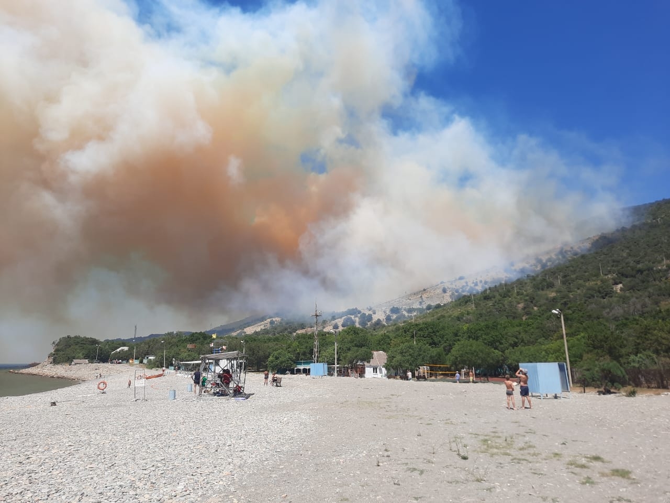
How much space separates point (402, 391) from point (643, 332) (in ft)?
80.7

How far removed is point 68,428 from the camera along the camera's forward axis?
2039 centimetres

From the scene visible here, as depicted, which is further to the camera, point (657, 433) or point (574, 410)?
point (574, 410)

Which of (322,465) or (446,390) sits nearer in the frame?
(322,465)

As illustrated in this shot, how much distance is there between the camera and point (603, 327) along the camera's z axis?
4812 cm

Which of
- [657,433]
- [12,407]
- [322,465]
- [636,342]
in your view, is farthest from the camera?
[636,342]

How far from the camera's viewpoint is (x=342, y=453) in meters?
13.2

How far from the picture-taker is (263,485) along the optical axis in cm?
1010

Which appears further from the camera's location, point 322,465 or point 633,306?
point 633,306

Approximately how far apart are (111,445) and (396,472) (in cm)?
1171

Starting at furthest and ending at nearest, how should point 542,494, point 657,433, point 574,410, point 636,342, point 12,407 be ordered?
point 636,342, point 12,407, point 574,410, point 657,433, point 542,494

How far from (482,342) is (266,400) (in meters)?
42.7

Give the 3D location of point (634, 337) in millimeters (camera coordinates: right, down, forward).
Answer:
(30786, 8862, 41219)

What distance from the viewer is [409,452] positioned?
12703 mm

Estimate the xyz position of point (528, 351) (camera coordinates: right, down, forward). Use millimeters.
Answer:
(23621, 12145, 48781)

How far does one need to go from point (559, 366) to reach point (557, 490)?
24065 millimetres

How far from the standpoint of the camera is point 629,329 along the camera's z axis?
165 feet

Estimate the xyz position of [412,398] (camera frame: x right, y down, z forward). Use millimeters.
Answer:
(5959, 11255, 30703)

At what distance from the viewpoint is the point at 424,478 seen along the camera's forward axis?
9969 mm

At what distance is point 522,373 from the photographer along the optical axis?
77.6 feet

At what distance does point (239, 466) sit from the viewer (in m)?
12.2

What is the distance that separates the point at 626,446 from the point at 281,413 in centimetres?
1785

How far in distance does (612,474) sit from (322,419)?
47.5 feet
